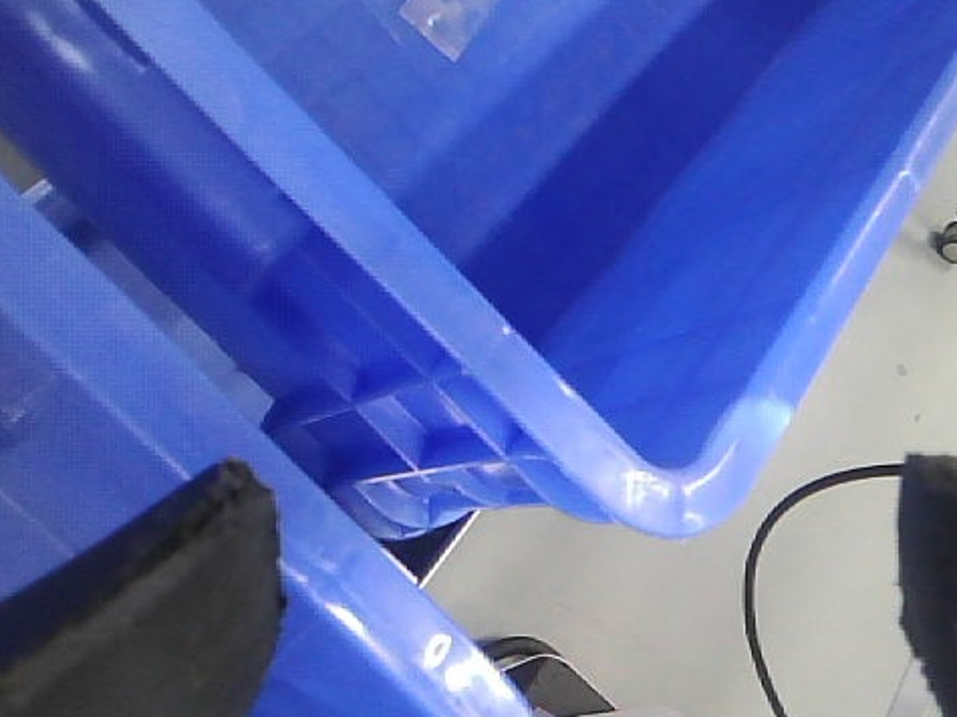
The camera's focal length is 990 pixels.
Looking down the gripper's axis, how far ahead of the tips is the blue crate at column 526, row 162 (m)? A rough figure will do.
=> Roughly 0.32 m.
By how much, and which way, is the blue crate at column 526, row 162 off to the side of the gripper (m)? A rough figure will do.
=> Left 0.02 m.
